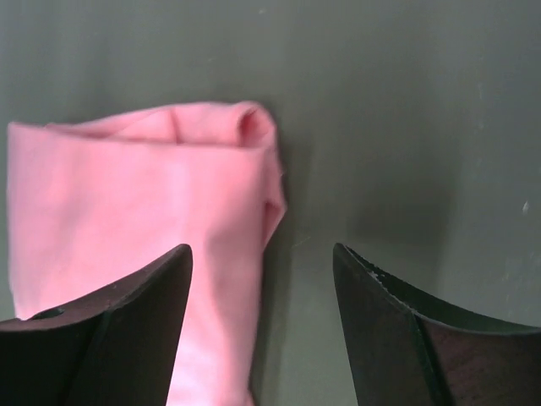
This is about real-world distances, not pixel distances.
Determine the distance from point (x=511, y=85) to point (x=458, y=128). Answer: 2.3 cm.
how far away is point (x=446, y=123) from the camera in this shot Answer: 13.6 cm.
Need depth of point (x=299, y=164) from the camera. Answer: 16.7 cm.
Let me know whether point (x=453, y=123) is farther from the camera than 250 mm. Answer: No.
